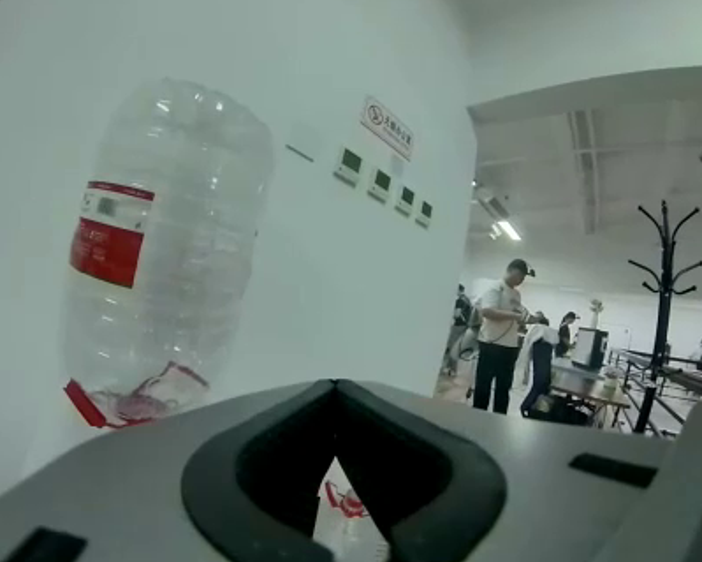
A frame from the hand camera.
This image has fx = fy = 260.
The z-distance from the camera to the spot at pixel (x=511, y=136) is 281.1 centimeters.
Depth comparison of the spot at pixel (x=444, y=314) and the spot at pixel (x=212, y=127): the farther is the spot at pixel (x=444, y=314).
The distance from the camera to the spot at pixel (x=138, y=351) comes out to 30.2 centimeters.
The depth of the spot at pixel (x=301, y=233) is 62.1 centimeters.
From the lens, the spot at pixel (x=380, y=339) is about 86.5 centimeters away.
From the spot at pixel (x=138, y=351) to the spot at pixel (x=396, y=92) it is 100.0 centimeters.
